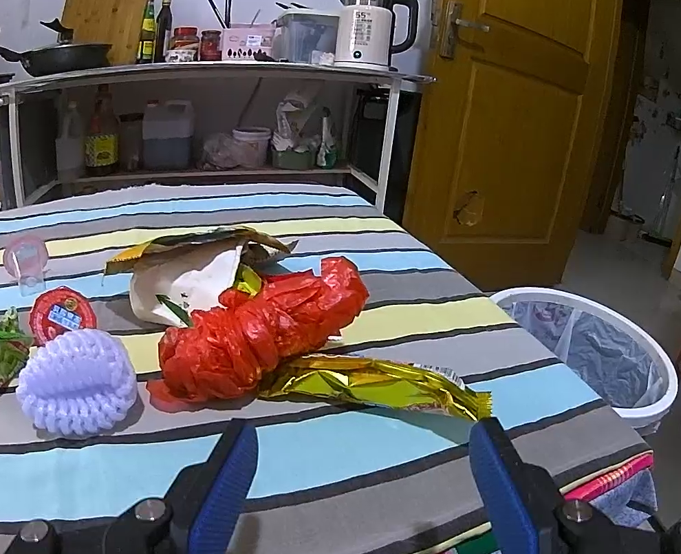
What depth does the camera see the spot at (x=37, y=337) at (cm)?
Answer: I'd estimate 21.8cm.
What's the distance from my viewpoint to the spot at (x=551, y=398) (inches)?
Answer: I'd estimate 9.6in.
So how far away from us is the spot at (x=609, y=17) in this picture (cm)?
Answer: 114.7cm or so.
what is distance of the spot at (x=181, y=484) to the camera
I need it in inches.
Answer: Around 3.2in.
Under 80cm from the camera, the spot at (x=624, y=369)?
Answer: Yes
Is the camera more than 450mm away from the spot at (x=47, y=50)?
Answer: Yes
